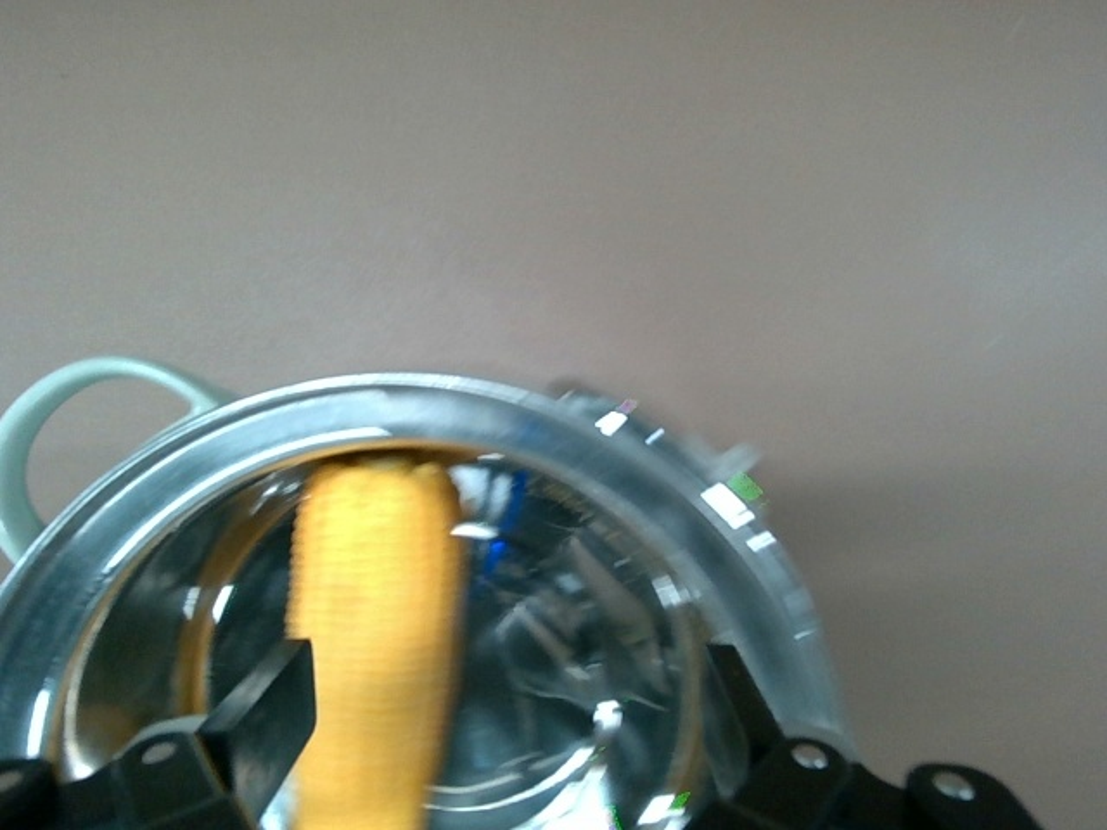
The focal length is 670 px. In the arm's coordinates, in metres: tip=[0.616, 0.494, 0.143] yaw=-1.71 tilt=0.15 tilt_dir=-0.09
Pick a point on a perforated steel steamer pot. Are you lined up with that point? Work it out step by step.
Perforated steel steamer pot: pixel (159, 588)
Spot straight below the gripper: (529, 584)
Offset right in the image ≈ -0.111 m
Offset up in the image ≈ 0.010 m
Image right, in the arm's axes = (cos(yaw), sin(yaw)) = (cos(-1.71), sin(-1.71)) = (-0.139, -0.990)
Image up, in the arm's axes = (-sin(yaw), cos(yaw)) = (0.990, -0.139)
Move = offset right × image right + offset up × image up = -0.111 × (-0.139, -0.990) + 0.010 × (0.990, -0.139) = (0.025, 0.108) m
Target = tip + move = (0.616, 0.494) + (0.025, 0.108) = (0.641, 0.602) m
Distance to move = √(0.025² + 0.108²) = 0.111 m
Lined up (within 0.02 m)? 0.111 ≥ 0.02, so no
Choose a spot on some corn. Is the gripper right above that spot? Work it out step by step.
Corn: pixel (377, 562)
Spot straight below the gripper: (529, 584)
Offset right in the image ≈ -0.044 m
Offset up in the image ≈ 0.018 m
Image right, in the arm's axes = (cos(yaw), sin(yaw)) = (cos(-1.71), sin(-1.71)) = (-0.139, -0.990)
Image up, in the arm's axes = (-sin(yaw), cos(yaw)) = (0.990, -0.139)
Move = offset right × image right + offset up × image up = -0.044 × (-0.139, -0.990) + 0.018 × (0.990, -0.139) = (0.024, 0.041) m
Target = tip + move = (0.616, 0.494) + (0.024, 0.041) = (0.640, 0.535) m
Distance to move = √(0.024² + 0.041²) = 0.048 m
Lined up (within 0.02 m)? 0.048 ≥ 0.02, so no
